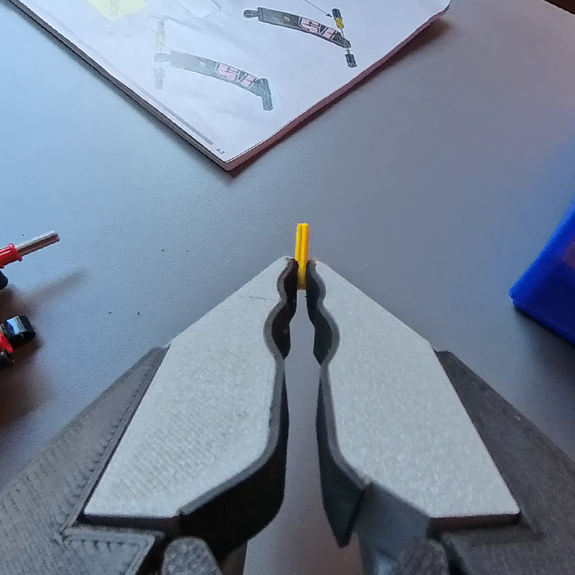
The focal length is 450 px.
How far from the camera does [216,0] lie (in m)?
0.28

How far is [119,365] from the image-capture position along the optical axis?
6.70 inches

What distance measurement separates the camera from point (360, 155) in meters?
0.23

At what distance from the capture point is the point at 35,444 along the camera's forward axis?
0.507 feet

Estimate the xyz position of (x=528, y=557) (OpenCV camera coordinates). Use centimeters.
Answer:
(3.2, 3.6, 5.7)

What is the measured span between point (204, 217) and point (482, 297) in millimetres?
128

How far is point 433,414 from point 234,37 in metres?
0.25

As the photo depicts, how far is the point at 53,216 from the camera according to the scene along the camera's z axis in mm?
201

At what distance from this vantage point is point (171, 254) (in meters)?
0.20

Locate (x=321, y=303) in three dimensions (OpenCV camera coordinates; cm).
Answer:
(0.9, 0.5, 11.2)

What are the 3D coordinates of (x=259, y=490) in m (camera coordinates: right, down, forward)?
(-0.004, 0.032, 0.069)

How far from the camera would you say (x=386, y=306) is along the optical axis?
0.19 m

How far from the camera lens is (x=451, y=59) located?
0.28 m

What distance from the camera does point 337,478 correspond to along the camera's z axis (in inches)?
2.81
